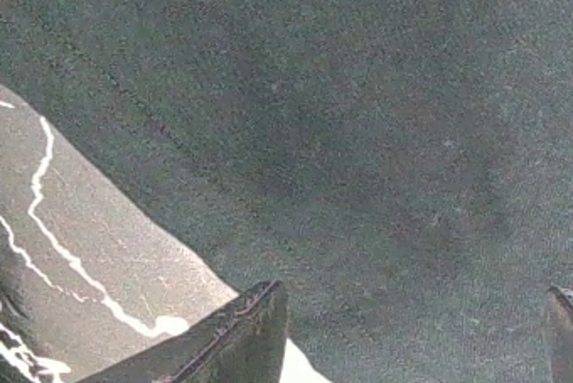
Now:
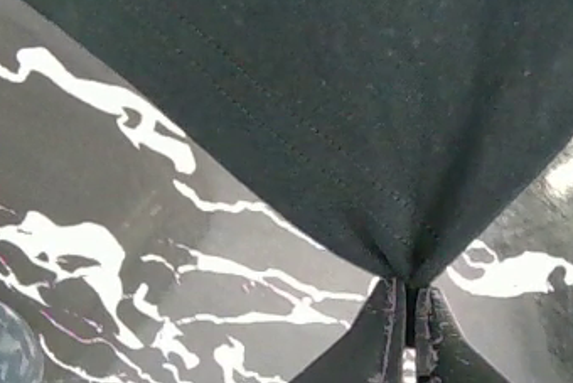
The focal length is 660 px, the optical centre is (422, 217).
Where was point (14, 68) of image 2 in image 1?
[150, 326]
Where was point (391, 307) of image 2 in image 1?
moved
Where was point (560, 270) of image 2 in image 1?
out of view
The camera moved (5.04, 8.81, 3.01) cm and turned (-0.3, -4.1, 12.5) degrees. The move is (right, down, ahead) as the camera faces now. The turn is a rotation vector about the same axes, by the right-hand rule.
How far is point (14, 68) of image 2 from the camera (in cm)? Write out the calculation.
Same point in image 1: (150, 326)
Lens distortion: small
Corrected for the turn = (150, 326) rotated by (0.3, 4.1, -12.5) degrees = (232, 370)
Shift in y = 370 - 68 = 302 px
Pixels from centre = 370 - 217 = 153 px
Depth = (focal length * move down - pixels from centre * move ahead) / shift = (660 * 8.81 - 153 * 3.01) / 302 = (5814.6 - 460.53) / 302 = 5354.07 / 302 = 17.7 cm
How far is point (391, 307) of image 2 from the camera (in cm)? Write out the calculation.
Same point in image 1: it moved, so can't triangulate
Estimated depth: about 13.3 cm
